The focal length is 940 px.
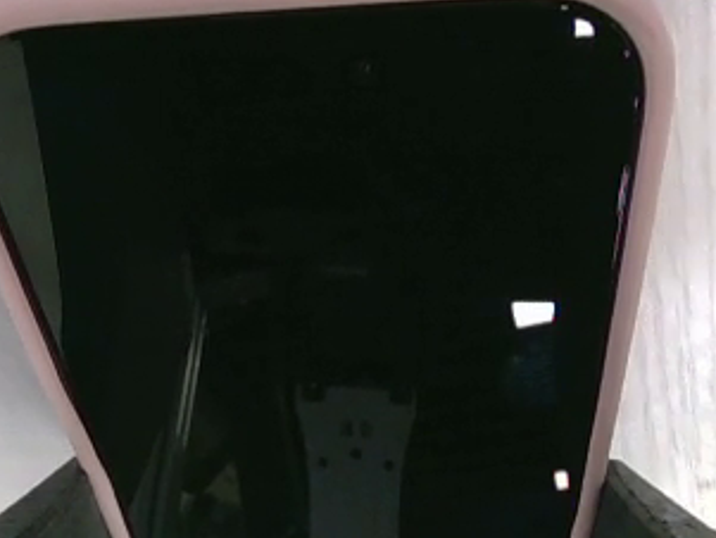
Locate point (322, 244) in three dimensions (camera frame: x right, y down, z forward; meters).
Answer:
(-0.004, -0.003, 0.105)

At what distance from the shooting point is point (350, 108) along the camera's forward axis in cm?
9.5

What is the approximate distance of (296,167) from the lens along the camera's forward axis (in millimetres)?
99

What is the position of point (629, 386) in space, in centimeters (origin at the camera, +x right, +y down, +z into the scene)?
(4.0, 1.8, 13.7)

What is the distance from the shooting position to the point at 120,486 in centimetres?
12.8

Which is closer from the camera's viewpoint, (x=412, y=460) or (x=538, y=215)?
(x=538, y=215)

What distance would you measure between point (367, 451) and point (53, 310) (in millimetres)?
44

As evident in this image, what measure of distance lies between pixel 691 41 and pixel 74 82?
0.214 feet

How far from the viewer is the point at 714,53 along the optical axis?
0.343ft

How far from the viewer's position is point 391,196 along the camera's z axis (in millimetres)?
101

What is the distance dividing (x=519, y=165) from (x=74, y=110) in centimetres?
4.6

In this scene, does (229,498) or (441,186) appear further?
(229,498)

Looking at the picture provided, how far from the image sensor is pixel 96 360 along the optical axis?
0.116m

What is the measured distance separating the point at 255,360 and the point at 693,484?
80 millimetres

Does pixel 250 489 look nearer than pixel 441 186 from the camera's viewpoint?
No

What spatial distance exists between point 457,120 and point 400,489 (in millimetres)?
56

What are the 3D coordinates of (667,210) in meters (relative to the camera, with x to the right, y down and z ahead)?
(0.039, -0.007, 0.117)

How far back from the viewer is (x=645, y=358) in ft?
0.437

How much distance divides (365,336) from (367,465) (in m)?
0.022

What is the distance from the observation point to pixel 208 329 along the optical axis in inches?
4.46

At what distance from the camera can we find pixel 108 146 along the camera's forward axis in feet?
0.326
